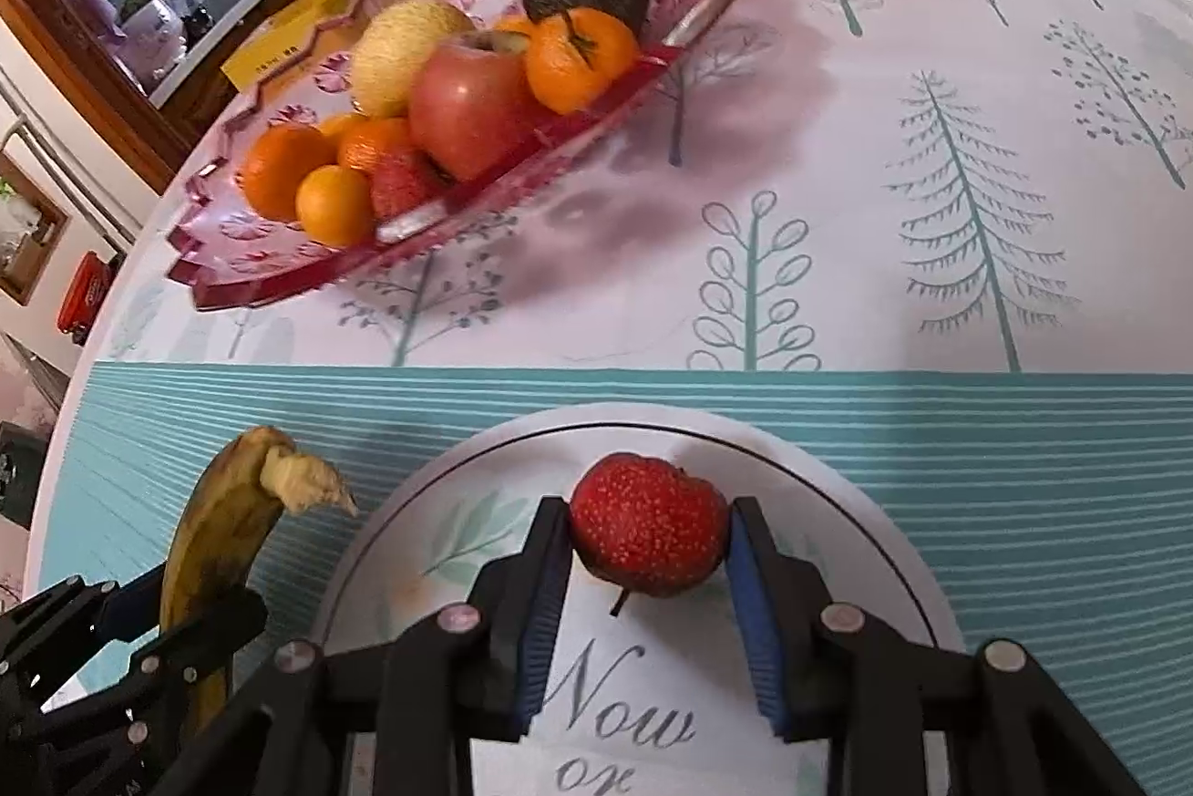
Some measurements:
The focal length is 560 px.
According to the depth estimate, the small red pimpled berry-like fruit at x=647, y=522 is 10.5 centimeters from the camera.
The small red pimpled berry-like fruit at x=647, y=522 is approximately 3.3 centimeters in width.
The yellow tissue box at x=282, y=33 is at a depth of 39.8 centimeters.
